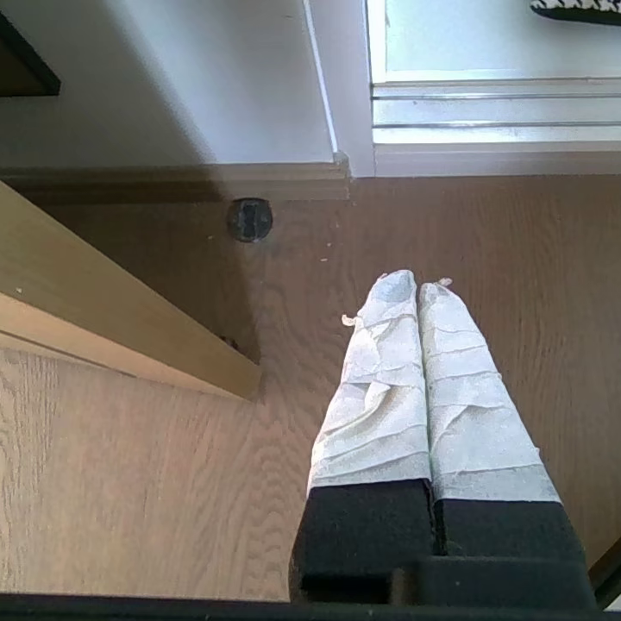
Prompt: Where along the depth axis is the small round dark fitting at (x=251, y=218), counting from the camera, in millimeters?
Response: 762

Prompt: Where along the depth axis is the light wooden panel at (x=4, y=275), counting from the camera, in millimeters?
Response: 247

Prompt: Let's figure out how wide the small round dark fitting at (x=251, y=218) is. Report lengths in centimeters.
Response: 6.1

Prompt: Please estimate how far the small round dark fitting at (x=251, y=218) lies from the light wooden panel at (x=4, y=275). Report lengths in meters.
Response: 0.528

